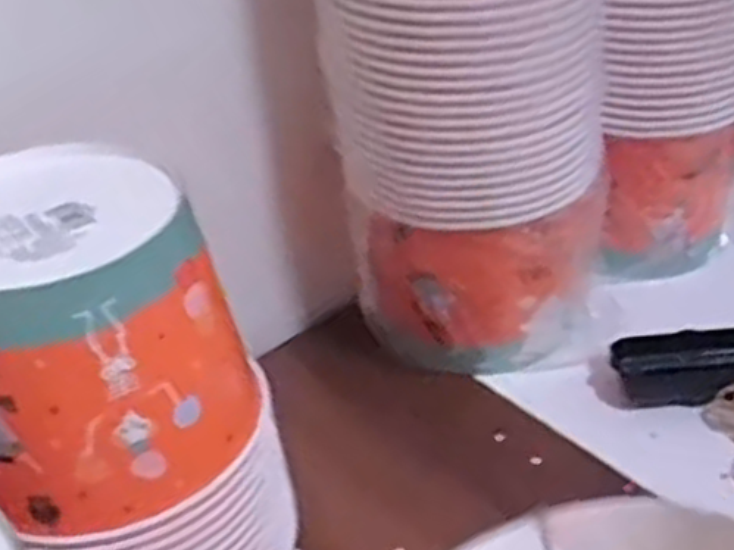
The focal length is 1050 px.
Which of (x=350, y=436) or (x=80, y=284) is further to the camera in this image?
(x=350, y=436)

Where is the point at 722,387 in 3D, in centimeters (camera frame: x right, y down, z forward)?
(23.0, 7.3, 65.6)

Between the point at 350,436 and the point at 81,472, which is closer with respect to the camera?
the point at 81,472

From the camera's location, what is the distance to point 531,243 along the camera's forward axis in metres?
0.64

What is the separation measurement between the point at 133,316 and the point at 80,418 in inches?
2.07

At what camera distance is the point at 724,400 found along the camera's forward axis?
0.65 meters

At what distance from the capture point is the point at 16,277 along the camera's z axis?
455 millimetres

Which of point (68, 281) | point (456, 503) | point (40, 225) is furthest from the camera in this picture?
point (456, 503)

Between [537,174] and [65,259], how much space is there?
0.29m

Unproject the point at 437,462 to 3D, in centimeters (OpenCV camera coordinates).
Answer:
(4.5, 11.9, 65.8)

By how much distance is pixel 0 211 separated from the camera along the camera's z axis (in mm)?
523

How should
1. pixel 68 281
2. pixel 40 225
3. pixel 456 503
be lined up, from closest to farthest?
pixel 68 281 → pixel 40 225 → pixel 456 503

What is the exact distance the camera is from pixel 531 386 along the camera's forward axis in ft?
2.30

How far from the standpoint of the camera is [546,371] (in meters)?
0.70

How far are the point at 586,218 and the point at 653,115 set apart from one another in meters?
0.08

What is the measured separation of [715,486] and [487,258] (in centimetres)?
19.7

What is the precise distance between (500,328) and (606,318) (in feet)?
0.31

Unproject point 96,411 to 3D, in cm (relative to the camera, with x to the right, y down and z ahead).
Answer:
(-12.0, 6.1, 47.9)

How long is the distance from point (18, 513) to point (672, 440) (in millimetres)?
382

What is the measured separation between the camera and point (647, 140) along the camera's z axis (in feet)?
2.28

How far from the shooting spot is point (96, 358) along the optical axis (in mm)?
467

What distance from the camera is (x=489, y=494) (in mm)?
633

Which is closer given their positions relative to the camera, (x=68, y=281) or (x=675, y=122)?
(x=68, y=281)
